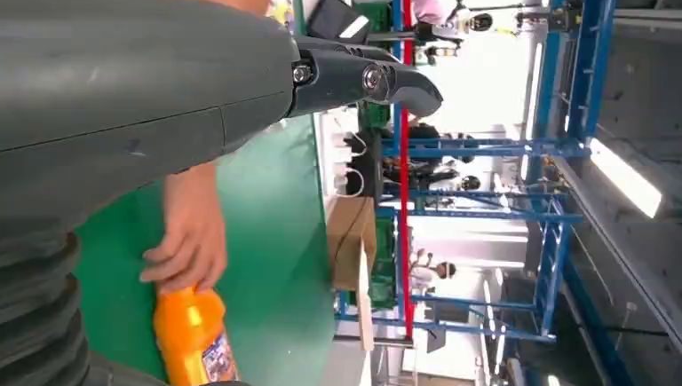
- Who's farther from the camera here, the spot at [429, 51] or the spot at [192, 264]?
- The spot at [429, 51]
- Estimate depth: the bottle. Use inches. No need to be exact.
- 16 in
